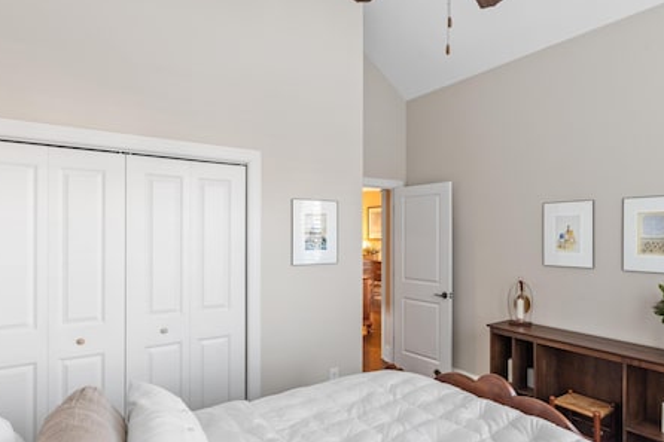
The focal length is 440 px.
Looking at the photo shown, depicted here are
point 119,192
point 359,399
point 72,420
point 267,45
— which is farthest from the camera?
point 267,45

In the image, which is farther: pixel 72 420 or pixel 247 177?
pixel 247 177

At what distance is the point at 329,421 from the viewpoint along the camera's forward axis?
178 centimetres

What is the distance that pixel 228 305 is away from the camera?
3.01m

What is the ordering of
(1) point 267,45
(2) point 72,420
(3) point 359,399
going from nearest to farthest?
(2) point 72,420
(3) point 359,399
(1) point 267,45

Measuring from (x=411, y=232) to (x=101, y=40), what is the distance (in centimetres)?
298

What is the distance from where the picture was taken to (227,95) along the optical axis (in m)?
3.05

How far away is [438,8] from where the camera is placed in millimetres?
3624

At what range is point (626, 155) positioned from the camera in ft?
9.40

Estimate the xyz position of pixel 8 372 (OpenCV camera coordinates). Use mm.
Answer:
(-1616, 774, 2406)

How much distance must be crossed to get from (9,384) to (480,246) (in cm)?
340

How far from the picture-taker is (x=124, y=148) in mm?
2695

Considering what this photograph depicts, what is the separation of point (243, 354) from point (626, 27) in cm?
346

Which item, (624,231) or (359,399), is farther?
(624,231)

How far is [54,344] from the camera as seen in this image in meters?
2.51

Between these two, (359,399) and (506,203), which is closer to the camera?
(359,399)

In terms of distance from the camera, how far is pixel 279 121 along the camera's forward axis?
3234 mm

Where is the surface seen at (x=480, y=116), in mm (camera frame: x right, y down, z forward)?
(1372, -953, 3947)

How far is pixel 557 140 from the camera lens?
10.8 feet

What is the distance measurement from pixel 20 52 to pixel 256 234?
156cm

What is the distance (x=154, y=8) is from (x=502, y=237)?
3045 millimetres

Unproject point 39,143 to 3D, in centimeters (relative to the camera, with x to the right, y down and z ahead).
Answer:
(-150, -40, 251)

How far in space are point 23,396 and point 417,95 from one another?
401 centimetres
